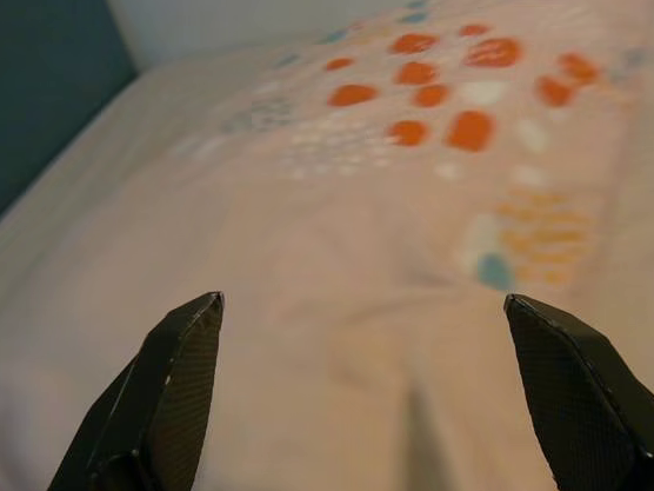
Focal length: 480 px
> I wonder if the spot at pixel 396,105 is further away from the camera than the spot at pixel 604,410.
yes
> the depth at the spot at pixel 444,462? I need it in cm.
~16.3 centimeters
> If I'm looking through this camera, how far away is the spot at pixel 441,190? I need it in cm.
~24.0 centimeters
